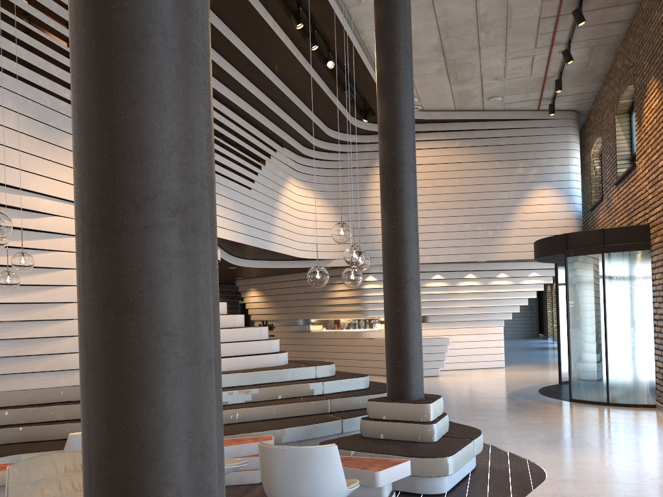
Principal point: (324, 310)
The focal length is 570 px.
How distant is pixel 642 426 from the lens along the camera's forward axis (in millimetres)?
7366

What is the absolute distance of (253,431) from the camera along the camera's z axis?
6057mm

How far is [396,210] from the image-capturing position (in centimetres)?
564

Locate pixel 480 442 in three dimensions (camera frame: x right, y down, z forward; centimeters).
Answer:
(152, 130, 557)

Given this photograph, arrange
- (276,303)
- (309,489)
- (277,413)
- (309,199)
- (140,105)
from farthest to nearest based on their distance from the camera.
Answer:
(276,303), (309,199), (277,413), (309,489), (140,105)

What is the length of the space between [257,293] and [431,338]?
5.84 meters

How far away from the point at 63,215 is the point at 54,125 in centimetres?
91

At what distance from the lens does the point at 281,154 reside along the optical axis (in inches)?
479

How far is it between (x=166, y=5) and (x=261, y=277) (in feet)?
50.3

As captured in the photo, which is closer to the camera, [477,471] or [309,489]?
[309,489]

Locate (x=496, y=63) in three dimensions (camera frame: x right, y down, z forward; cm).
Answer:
(320, -460, 1062)

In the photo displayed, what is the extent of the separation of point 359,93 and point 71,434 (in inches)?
376

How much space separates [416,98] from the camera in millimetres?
12198

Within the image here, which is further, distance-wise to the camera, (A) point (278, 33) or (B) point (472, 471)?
(A) point (278, 33)

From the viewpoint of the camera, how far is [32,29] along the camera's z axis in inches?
223

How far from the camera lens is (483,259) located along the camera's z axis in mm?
13419

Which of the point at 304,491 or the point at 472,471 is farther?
the point at 472,471

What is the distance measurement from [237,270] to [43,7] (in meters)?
8.23

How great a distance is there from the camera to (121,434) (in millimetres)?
1402

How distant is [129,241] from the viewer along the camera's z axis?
1.40m

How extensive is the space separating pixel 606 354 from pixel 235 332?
18.9 ft

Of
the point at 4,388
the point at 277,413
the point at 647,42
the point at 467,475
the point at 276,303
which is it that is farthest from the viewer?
the point at 276,303

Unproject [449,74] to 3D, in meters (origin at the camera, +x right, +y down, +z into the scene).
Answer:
(2.41, -4.57, 11.05)
